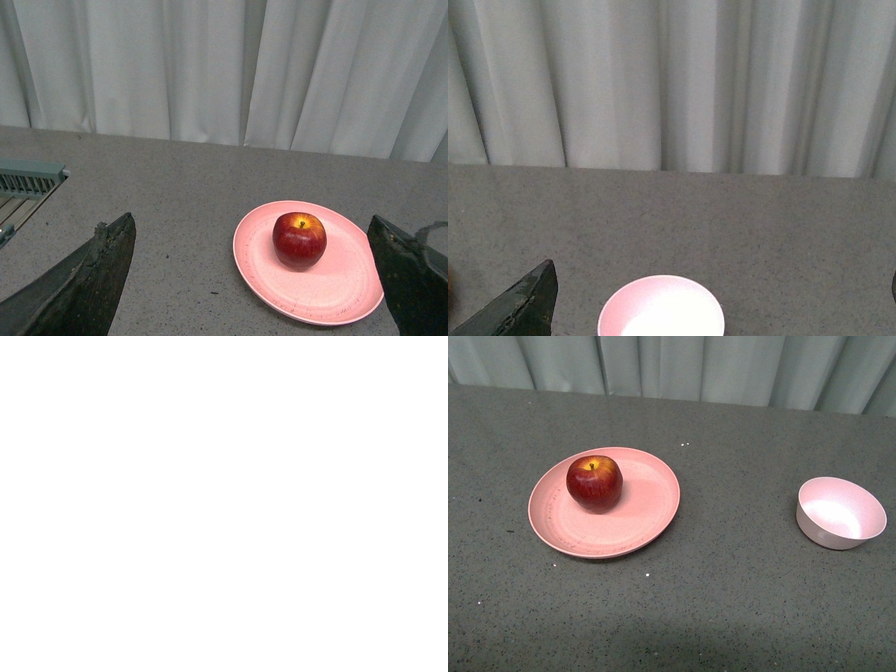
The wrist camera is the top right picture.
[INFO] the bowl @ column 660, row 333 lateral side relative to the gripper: left
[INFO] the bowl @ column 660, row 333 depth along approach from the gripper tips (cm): 21.8
